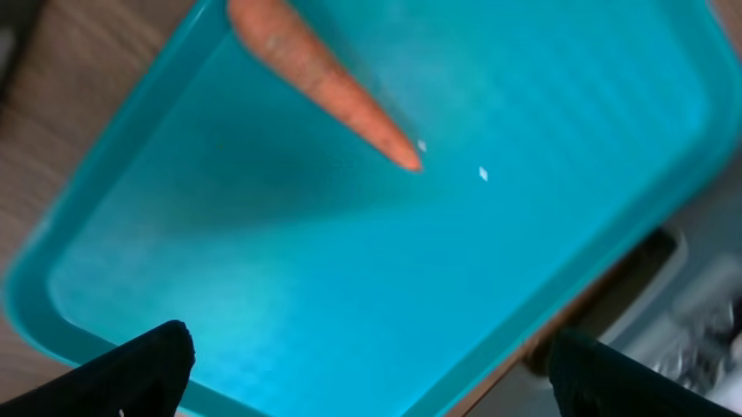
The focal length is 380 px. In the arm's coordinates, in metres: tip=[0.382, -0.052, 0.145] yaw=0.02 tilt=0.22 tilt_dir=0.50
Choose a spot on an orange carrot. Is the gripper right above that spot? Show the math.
Orange carrot: at (274, 33)
Spot straight below the gripper: (324, 182)
Offset right in the picture ~ -0.022 m
Offset up in the picture ~ 0.080 m
Picture right, in the arm's axes = (cos(yaw), sin(yaw)) = (cos(0.02), sin(0.02)) = (1.000, 0.020)
Picture up, in the arm's axes = (-sin(yaw), cos(yaw)) = (-0.020, 1.000)
Move = offset right * picture right + offset up * picture up = -0.022 * (1.000, 0.020) + 0.080 * (-0.020, 1.000) = (-0.024, 0.080) m
New position = tip + move = (0.382, -0.052) + (-0.024, 0.080) = (0.358, 0.028) m
Distance to move = sqrt((-0.024)**2 + 0.080**2) = 0.084 m
Lined up (within 0.02 m)? 0.084 >= 0.02, so no
